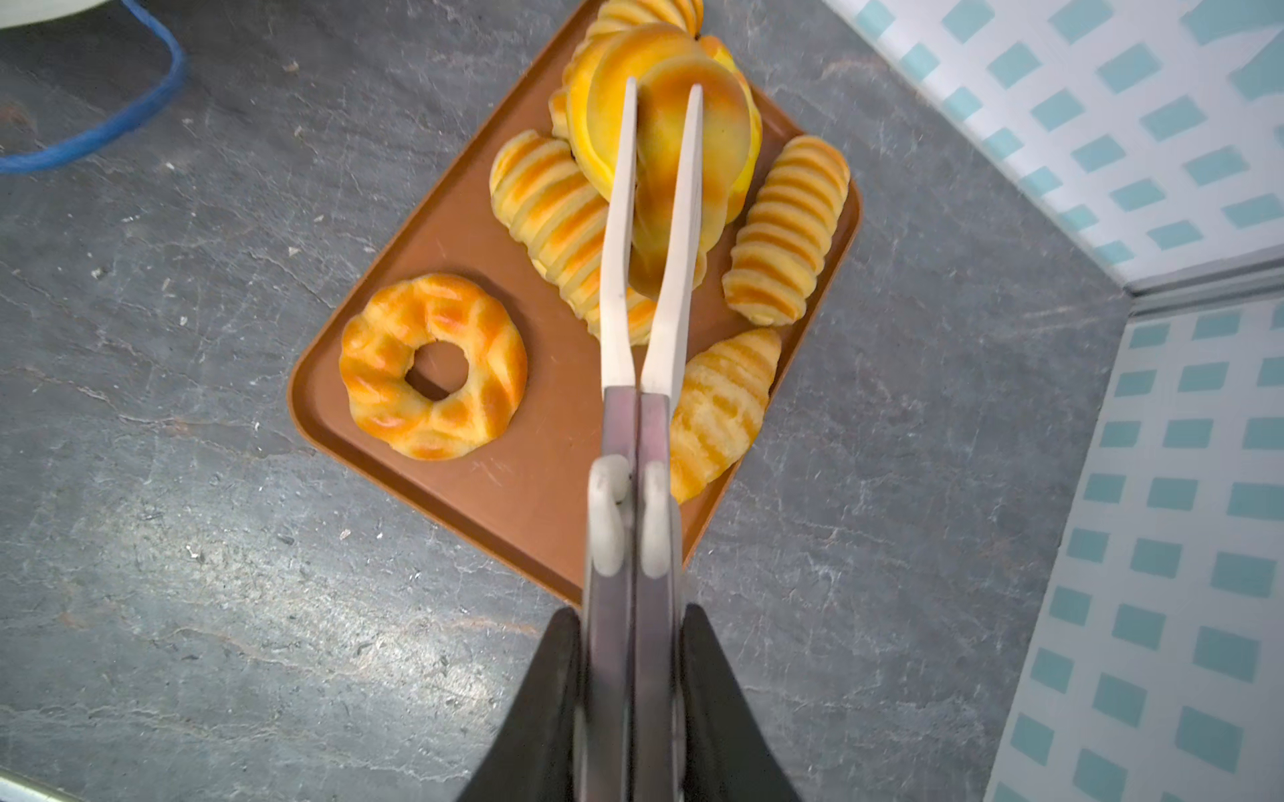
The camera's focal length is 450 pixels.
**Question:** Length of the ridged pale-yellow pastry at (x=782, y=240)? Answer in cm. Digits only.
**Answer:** 14.1

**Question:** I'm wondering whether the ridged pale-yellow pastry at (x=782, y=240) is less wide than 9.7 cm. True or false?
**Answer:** true

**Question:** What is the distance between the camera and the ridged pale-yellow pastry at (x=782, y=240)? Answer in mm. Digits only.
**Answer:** 320

